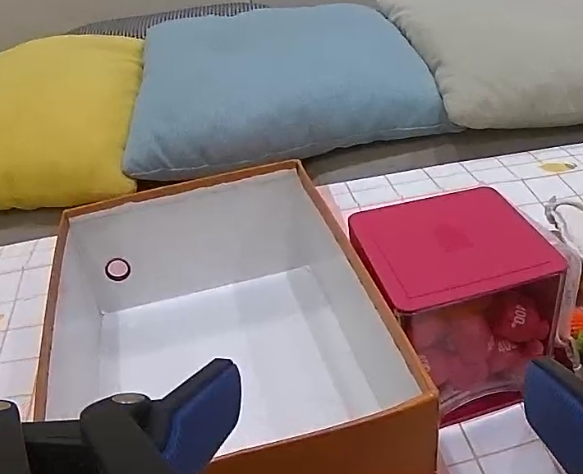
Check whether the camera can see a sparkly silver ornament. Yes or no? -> no
Find a red-lidded box. Give the pixel, then the depth in mm. If it isn't there, say "skip". -> (455, 250), 378mm
